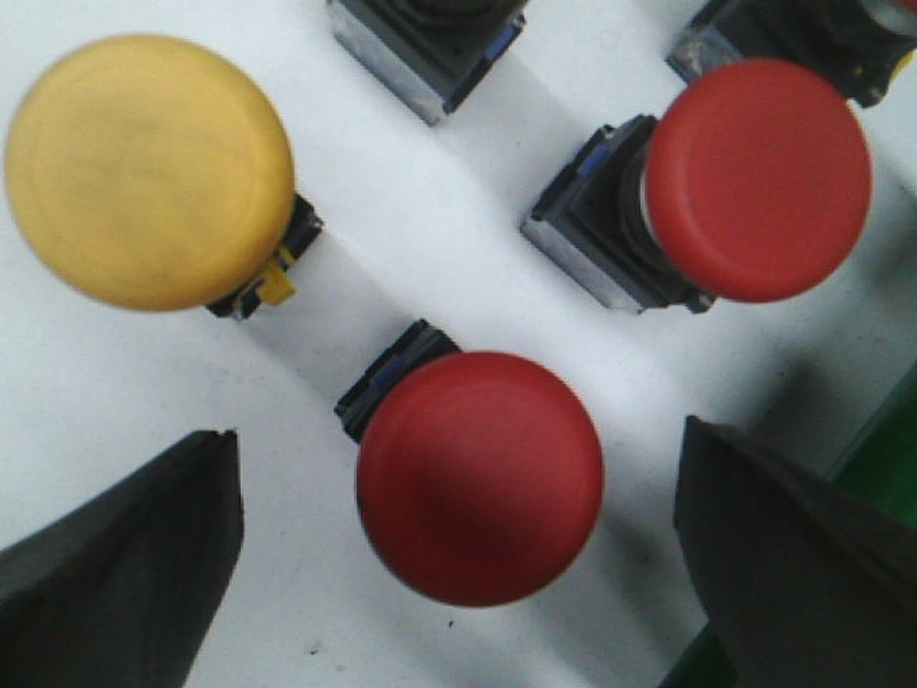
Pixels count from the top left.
**In the camera view, which side of the yellow button at (151, 164), right or left, faces toward the gripper?**
right

**If y grows downward from the top of the photo, does the yellow button at (151, 164) have a smaller y than the red button at (479, 472)?**
yes

**If a detector's box slid from the yellow button at (151, 164) onto the red button at (479, 472) by mistake, did it slide right or left?**
right

